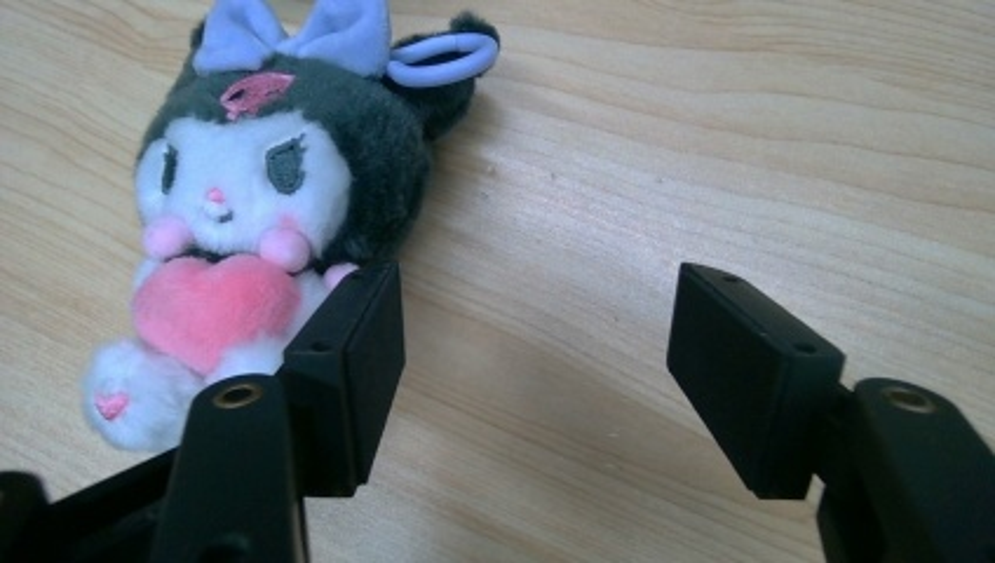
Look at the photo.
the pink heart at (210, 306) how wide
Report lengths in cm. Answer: around 2.9 centimetres
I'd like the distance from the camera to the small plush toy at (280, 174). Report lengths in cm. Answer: around 11.0 centimetres
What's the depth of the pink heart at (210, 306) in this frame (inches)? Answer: around 3.9 inches
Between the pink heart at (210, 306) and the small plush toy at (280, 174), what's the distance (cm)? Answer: around 3.1 centimetres
